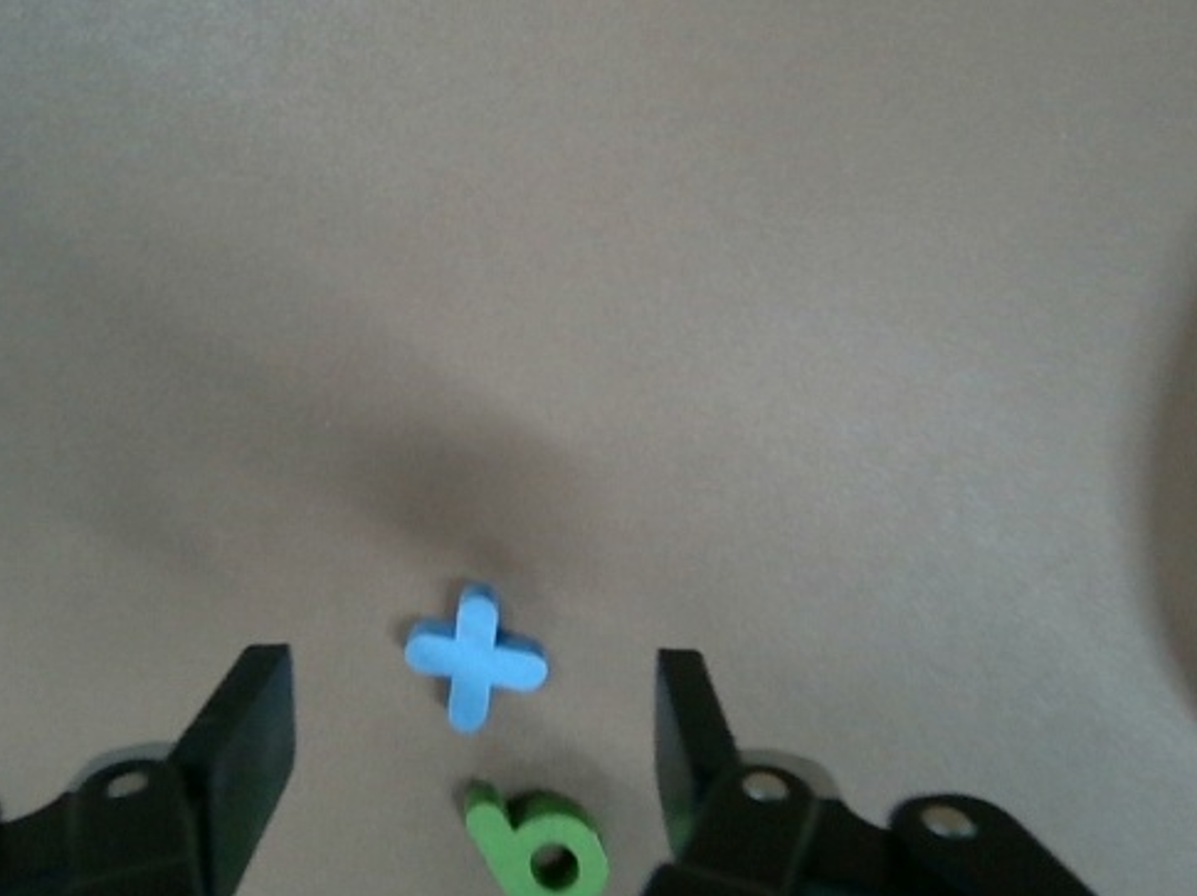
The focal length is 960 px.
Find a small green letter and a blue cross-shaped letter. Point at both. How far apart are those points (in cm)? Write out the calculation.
Small green letter: at (541, 847), depth ≈ 21.3 cm
Blue cross-shaped letter: at (470, 650), depth ≈ 20.1 cm
Gap in the image plane ≈ 5.0 cm
Depth gap = 21.3 - 20.1 = 1.2 cm
Distance = sqrt(gap in the image plane^2 + depth gap^2) = sqrt(5.0^2 + 1.2^2) = 5.1 cm
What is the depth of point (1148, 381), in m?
0.20
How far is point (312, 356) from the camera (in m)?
0.20
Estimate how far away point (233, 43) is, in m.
0.19
